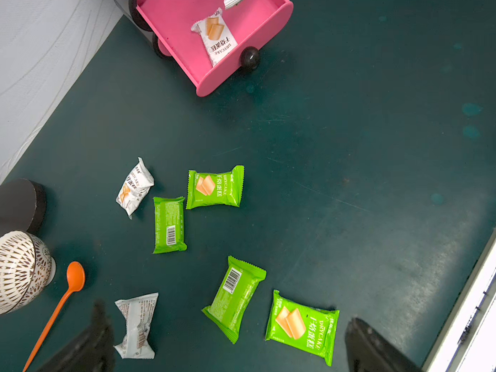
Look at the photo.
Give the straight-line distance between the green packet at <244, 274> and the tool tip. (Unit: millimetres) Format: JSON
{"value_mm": 201}
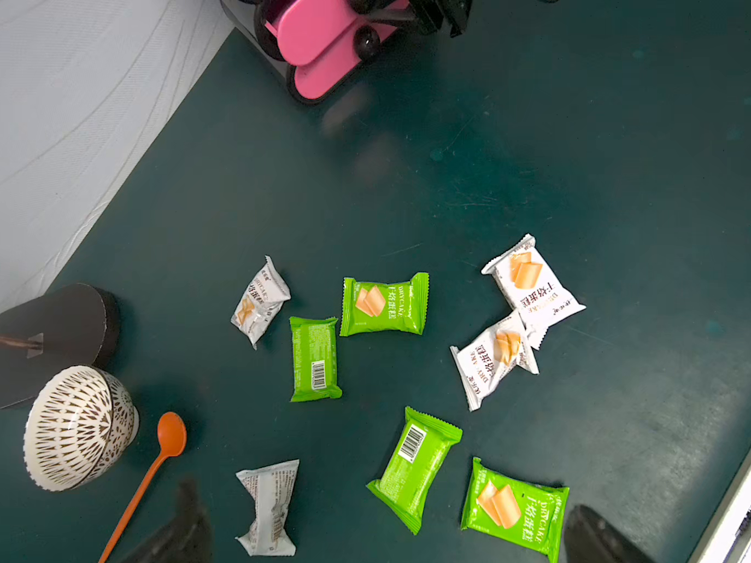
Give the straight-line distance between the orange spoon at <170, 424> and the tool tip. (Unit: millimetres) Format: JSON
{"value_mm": 363}
